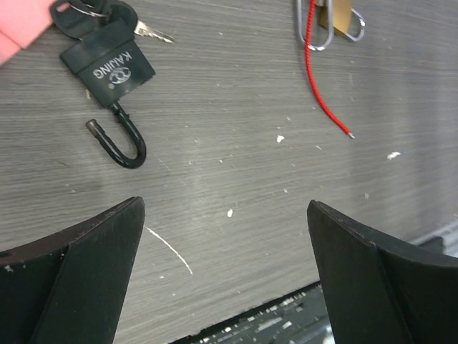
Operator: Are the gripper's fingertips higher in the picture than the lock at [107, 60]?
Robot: No.
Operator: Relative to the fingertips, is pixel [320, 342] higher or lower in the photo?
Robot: Lower.
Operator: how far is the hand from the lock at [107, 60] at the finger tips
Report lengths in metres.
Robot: Roughly 0.149 m.
